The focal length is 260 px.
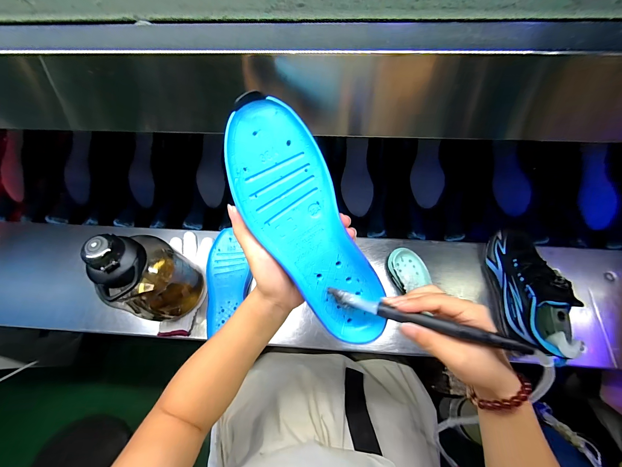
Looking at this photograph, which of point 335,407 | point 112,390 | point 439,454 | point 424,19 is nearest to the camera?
point 424,19

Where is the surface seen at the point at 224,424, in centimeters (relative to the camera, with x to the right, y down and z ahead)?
(-14.5, 31.8, 44.0)

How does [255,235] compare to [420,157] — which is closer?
[255,235]

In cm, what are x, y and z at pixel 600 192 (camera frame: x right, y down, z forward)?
(67.8, -9.5, 61.5)

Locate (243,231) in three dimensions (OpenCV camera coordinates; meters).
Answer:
(-0.067, -0.002, 0.260)

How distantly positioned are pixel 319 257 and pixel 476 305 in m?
0.150

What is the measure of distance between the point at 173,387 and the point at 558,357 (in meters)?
0.558

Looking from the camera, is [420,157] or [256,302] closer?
[256,302]

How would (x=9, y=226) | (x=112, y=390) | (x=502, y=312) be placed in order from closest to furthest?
(x=502, y=312)
(x=9, y=226)
(x=112, y=390)

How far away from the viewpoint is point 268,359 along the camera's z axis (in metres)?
0.507

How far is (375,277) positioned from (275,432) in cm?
25.6

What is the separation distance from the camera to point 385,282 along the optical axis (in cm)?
55.9

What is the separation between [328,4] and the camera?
0.852ft

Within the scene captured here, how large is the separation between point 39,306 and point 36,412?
0.722 m

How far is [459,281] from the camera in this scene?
549 millimetres

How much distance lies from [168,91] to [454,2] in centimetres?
36.6

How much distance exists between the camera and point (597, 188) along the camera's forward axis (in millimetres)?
619

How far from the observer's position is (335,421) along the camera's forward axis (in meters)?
0.355

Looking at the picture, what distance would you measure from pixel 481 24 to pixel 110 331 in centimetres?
72.9

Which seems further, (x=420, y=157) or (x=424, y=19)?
(x=420, y=157)

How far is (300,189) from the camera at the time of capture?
0.268 meters

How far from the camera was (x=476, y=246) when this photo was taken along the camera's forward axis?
0.577m

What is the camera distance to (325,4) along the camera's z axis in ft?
0.851
